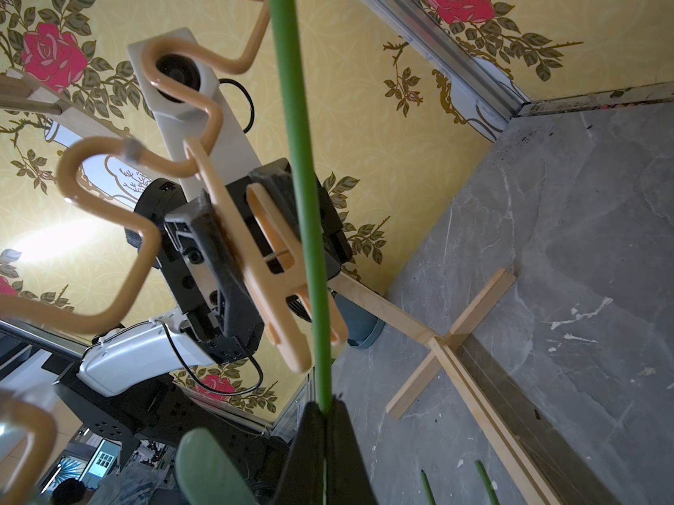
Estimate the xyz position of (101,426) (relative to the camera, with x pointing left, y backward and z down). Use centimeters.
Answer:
(33.0, -37.6, 22.6)

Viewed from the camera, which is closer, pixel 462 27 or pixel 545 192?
pixel 545 192

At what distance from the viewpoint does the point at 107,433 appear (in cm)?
38.7

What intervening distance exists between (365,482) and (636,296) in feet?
1.178

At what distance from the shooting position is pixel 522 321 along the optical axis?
371mm

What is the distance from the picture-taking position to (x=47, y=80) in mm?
530

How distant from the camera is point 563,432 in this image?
0.282m

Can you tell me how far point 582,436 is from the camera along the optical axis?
0.271 m

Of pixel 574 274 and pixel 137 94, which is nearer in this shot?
pixel 574 274

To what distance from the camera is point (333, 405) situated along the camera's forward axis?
85 mm

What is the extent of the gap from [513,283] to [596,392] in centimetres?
15.4

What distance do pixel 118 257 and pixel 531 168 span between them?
34.34 inches

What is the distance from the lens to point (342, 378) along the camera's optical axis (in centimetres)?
65.5

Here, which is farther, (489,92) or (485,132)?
(485,132)

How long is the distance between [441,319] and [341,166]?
363mm

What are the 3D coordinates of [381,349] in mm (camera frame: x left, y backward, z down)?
(-88, -582, 181)

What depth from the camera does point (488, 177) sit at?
571 millimetres
